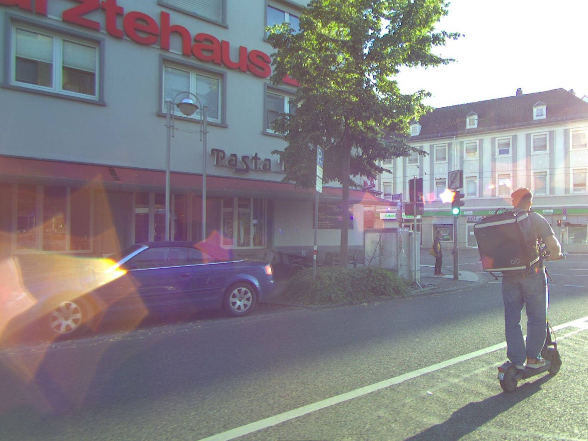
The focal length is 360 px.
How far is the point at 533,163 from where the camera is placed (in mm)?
32353

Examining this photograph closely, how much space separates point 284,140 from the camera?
12841 mm

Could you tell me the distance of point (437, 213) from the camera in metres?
36.8

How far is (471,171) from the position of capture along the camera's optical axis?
35.3 meters

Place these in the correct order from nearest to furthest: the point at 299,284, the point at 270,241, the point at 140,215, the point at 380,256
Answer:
the point at 299,284, the point at 380,256, the point at 270,241, the point at 140,215

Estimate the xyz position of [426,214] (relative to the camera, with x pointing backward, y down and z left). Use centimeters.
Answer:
(-3753, -57, -1401)

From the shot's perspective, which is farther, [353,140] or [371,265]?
[353,140]

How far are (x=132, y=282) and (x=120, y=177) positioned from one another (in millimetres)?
3711

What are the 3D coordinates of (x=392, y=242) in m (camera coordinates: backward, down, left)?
(-10.26, 0.62, -2.84)

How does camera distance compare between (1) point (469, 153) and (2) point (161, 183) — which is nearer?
(2) point (161, 183)

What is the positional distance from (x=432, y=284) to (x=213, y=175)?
7.13 m

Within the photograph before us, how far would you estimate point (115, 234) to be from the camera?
32.4ft

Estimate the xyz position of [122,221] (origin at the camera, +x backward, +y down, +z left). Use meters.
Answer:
(-9.96, 0.02, 4.59)

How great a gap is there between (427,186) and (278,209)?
29118mm

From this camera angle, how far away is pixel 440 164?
1453 inches

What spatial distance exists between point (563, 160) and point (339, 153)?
102 ft

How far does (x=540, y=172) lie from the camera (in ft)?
106

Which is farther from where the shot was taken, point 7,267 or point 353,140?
point 353,140

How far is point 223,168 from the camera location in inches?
454

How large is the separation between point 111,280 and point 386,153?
786cm

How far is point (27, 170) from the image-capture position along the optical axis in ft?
24.7

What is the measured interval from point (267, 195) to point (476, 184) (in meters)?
31.2

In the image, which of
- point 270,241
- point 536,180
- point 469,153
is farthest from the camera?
point 469,153
